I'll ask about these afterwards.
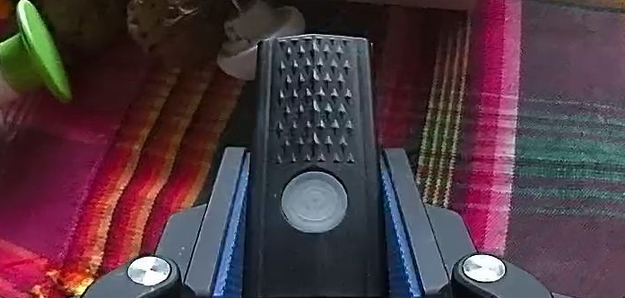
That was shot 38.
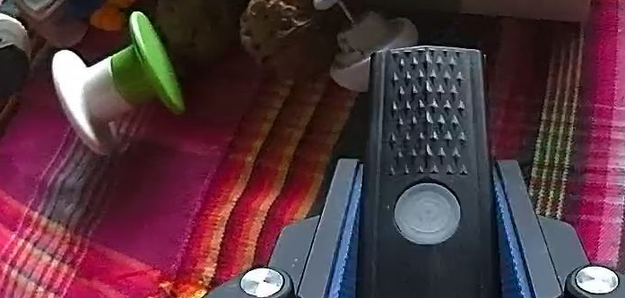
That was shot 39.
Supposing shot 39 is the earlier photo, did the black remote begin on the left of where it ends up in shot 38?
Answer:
no
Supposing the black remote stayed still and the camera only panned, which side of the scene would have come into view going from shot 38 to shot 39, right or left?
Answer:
left
